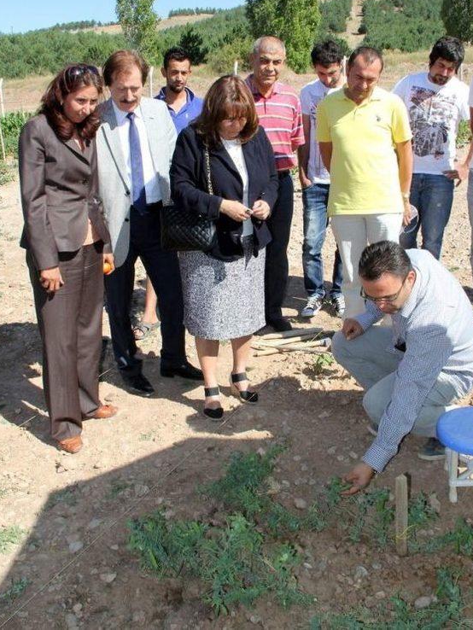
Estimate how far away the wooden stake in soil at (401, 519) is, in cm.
267.4
